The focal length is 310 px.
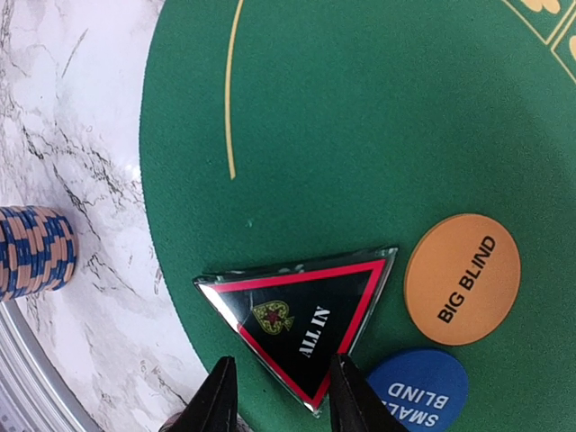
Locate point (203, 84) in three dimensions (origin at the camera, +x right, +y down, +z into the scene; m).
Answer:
(-0.030, -0.050, 0.110)

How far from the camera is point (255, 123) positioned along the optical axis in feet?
0.353

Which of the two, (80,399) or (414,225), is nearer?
(414,225)

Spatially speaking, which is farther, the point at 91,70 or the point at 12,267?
the point at 91,70

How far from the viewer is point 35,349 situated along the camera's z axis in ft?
0.434

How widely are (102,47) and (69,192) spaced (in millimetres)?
72

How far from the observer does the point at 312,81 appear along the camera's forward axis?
10.5 cm

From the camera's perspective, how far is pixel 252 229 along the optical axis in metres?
0.108

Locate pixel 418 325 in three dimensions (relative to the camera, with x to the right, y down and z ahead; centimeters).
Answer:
(4.9, 4.0, 9.8)

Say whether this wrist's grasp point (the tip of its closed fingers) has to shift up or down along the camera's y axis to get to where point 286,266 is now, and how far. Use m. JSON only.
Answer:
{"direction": "up", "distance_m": 0.034}

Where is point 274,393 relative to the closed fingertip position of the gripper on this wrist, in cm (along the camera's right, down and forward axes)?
(-0.3, 1.9, 1.5)

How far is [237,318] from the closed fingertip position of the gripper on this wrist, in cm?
2.4

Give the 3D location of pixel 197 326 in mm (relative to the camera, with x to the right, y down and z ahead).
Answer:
(-32, 43, 112)

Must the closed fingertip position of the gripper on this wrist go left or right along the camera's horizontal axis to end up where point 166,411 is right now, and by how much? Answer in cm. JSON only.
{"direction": "left", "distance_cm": 5.5}

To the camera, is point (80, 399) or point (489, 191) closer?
point (489, 191)

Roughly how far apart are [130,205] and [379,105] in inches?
4.07

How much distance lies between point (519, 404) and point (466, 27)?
16.9cm

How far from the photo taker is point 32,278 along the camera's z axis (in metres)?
0.096

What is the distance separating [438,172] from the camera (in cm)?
10.0

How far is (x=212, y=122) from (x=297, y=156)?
3.4cm

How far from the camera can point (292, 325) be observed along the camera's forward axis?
97mm

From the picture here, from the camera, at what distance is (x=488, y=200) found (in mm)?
97

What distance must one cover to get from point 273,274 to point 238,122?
0.055 m

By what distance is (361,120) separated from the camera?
103mm

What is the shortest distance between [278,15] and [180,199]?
0.082 m
